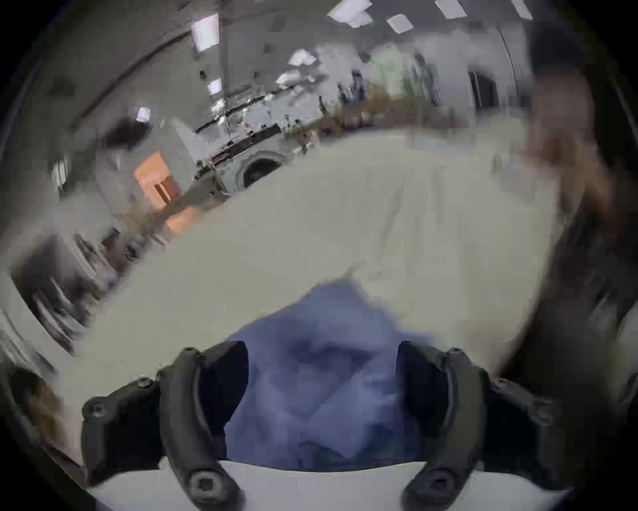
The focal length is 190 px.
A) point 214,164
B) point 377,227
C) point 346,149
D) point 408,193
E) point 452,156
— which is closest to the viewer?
point 377,227

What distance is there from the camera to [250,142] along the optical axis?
117.5 centimetres

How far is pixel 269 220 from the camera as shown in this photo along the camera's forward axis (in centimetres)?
47.3

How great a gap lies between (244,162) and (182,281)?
1137mm

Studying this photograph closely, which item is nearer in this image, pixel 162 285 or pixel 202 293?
pixel 202 293

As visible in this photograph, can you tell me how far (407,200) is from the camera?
1.053 ft

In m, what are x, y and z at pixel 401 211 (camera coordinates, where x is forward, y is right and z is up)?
(0.301, 0.142, 0.077)

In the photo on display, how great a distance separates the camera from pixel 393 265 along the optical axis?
0.224m

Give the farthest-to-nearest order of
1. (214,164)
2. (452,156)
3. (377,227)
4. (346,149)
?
(214,164)
(346,149)
(452,156)
(377,227)

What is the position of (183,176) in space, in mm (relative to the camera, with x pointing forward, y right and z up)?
(4545, -4184, 2448)

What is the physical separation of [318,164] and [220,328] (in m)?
0.784

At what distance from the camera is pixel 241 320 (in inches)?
9.25

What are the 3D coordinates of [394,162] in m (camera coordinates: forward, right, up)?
(0.498, 0.227, 0.283)

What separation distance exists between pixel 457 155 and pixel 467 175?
0.570ft

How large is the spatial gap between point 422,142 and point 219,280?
0.833 meters

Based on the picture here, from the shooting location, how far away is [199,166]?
6.983ft

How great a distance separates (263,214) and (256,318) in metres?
0.369

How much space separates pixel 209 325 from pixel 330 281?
0.639 ft

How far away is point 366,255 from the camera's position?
0.832ft

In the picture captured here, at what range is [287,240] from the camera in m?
0.360

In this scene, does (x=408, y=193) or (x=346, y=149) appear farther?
(x=346, y=149)

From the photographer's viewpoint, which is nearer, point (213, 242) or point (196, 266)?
point (196, 266)

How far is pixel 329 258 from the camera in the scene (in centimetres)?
27.5
